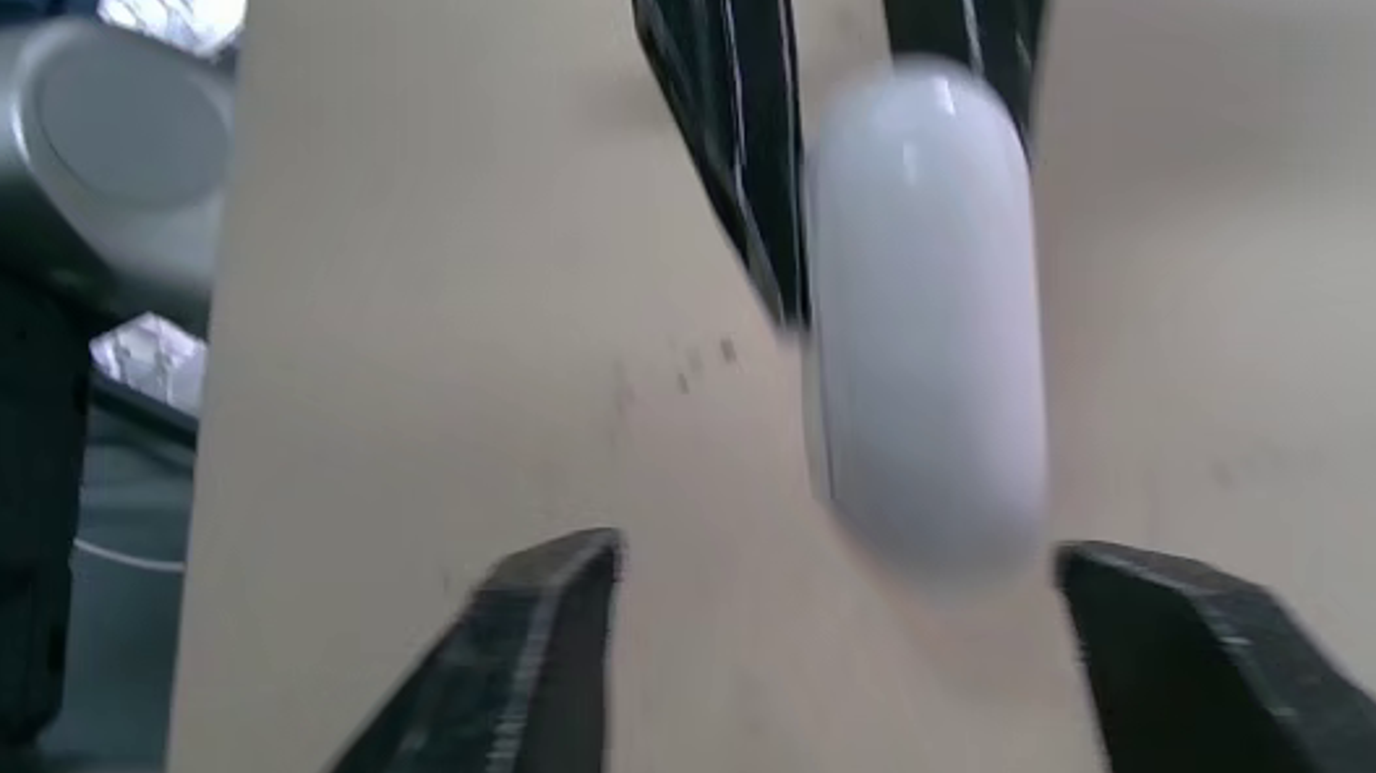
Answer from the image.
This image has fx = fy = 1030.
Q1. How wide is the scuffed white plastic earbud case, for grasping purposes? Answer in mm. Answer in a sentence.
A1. The scuffed white plastic earbud case is approximately 20 millimetres in width.

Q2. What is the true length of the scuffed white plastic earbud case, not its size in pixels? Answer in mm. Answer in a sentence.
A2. The object referred to as the scuffed white plastic earbud case is roughly 48 millimetres long.

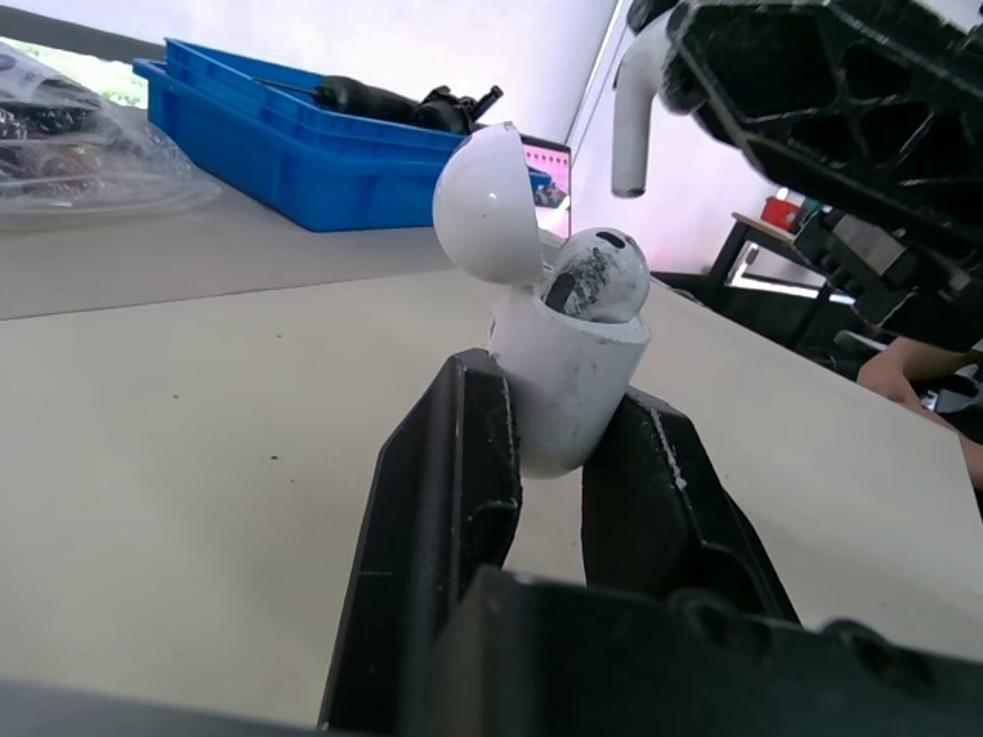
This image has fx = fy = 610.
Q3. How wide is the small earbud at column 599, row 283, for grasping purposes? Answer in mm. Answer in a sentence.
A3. The small earbud at column 599, row 283 is approximately 12 millimetres in width.

